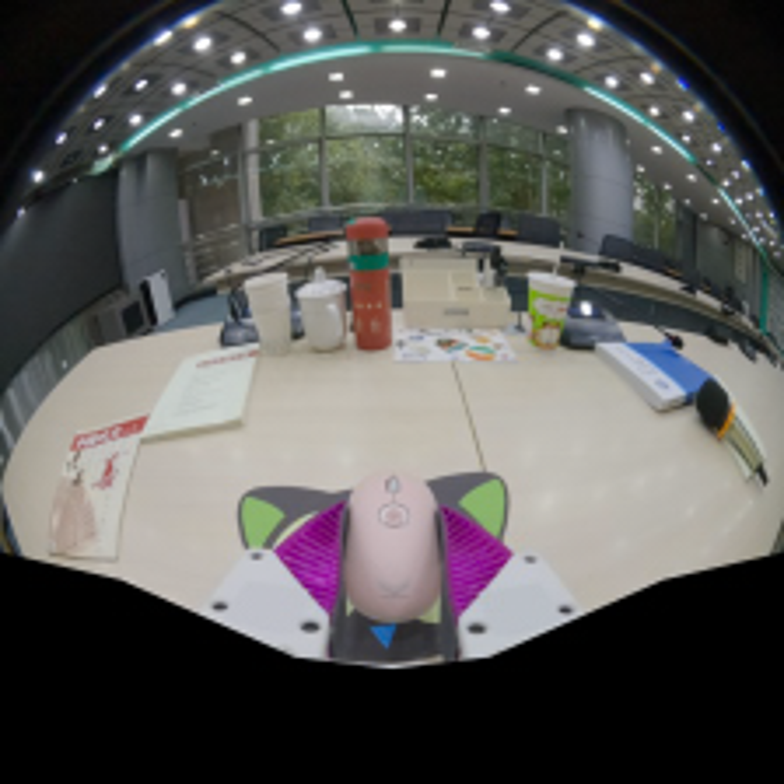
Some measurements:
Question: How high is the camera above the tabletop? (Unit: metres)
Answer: 0.234 m

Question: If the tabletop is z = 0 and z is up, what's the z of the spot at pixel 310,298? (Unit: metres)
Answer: 0.101 m

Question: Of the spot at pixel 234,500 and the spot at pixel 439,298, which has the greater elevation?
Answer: the spot at pixel 439,298

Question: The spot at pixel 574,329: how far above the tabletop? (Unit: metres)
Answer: 0.030 m

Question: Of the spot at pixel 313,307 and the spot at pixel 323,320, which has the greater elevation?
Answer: the spot at pixel 313,307

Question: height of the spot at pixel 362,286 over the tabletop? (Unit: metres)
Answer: 0.113 m

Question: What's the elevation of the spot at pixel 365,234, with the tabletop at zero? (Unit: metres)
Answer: 0.197 m

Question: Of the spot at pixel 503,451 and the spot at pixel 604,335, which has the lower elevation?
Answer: the spot at pixel 503,451

